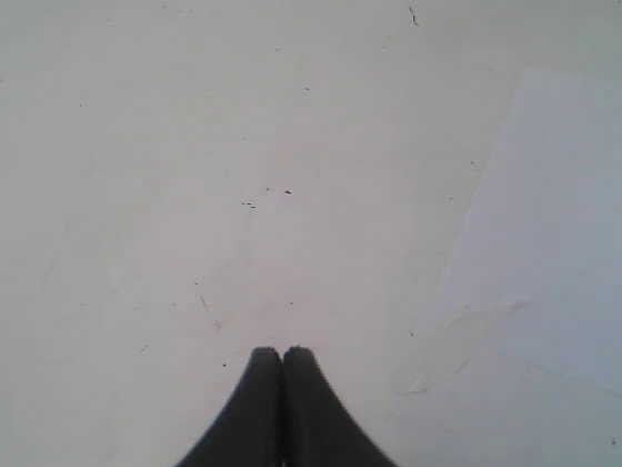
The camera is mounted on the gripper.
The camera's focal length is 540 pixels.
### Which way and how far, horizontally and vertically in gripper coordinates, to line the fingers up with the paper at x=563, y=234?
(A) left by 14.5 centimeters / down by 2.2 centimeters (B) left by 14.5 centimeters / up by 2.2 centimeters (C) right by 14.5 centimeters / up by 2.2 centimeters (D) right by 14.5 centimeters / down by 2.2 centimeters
(D)

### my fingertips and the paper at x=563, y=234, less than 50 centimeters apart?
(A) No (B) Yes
(B)

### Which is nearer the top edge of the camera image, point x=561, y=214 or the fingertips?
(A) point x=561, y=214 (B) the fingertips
(A)

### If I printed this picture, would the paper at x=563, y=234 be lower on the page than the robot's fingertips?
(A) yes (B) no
(B)

